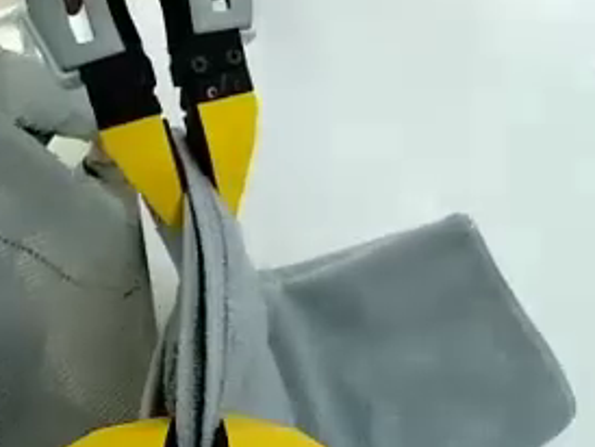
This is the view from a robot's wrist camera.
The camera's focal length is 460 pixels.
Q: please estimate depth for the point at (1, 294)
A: I'd say 23.0 centimetres.
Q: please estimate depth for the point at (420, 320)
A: I'd say 30.5 centimetres.
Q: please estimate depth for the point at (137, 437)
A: I'd say 9.2 centimetres.
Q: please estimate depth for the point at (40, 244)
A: I'd say 27.3 centimetres.
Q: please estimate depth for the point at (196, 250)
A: I'd say 14.1 centimetres.
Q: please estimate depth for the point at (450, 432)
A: I'd say 25.9 centimetres.
